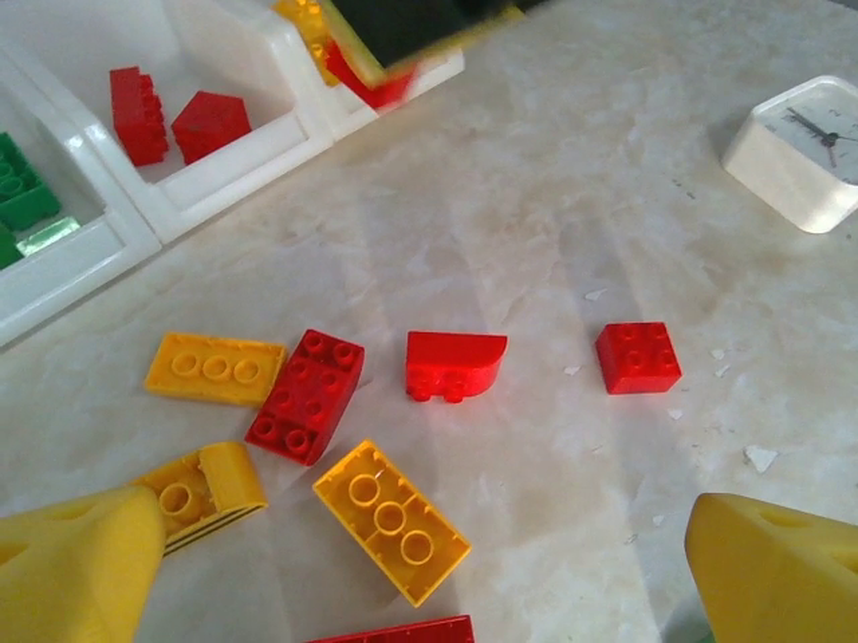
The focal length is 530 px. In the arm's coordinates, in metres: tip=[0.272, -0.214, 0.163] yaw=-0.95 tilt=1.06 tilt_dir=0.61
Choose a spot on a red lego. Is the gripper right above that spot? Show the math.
Red lego: at (299, 415)
Where the gripper would land: (411, 606)
Gap right in the picture ~ -0.053 m
Gap up in the picture ~ 0.077 m
Picture right, in the arm's axes = (cos(yaw), sin(yaw)) = (cos(-0.95), sin(-0.95)) = (0.582, -0.813)
Picture up, in the arm's axes = (-sin(yaw), cos(yaw)) = (0.813, 0.582)
Move = gap right * picture right + gap up * picture up = -0.053 * (0.582, -0.813) + 0.077 * (0.813, 0.582) = (0.032, 0.088) m
New position = tip + move = (0.272, -0.214) + (0.032, 0.088) = (0.304, -0.126) m
Distance to move = sqrt(0.032**2 + 0.088**2) = 0.094 m
Lined up (within 0.02 m)? 0.094 >= 0.02, so no
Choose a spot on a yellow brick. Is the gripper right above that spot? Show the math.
Yellow brick: at (389, 516)
Where the gripper would land: (411, 606)
Gap right in the picture ~ -0.010 m
Gap up in the picture ~ 0.034 m
Picture right, in the arm's axes = (cos(yaw), sin(yaw)) = (cos(-0.95), sin(-0.95)) = (0.582, -0.813)
Picture up, in the arm's axes = (-sin(yaw), cos(yaw)) = (0.813, 0.582)
Move = gap right * picture right + gap up * picture up = -0.010 * (0.582, -0.813) + 0.034 * (0.813, 0.582) = (0.022, 0.028) m
New position = tip + move = (0.272, -0.214) + (0.022, 0.028) = (0.294, -0.186) m
Distance to move = sqrt(0.022**2 + 0.028**2) = 0.036 m
Lined up (within 0.02 m)? 0.036 >= 0.02, so no
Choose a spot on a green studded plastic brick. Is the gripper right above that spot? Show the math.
Green studded plastic brick: at (28, 201)
Where the gripper would land: (411, 606)
Gap right in the picture ~ -0.229 m
Gap up in the picture ~ 0.206 m
Picture right, in the arm's axes = (cos(yaw), sin(yaw)) = (cos(-0.95), sin(-0.95)) = (0.582, -0.813)
Picture up, in the arm's axes = (-sin(yaw), cos(yaw)) = (0.813, 0.582)
Move = gap right * picture right + gap up * picture up = -0.229 * (0.582, -0.813) + 0.206 * (0.813, 0.582) = (0.034, 0.306) m
New position = tip + move = (0.272, -0.214) + (0.034, 0.306) = (0.306, 0.092) m
Distance to move = sqrt(0.034**2 + 0.306**2) = 0.308 m
Lined up (within 0.02 m)? 0.308 >= 0.02, so no
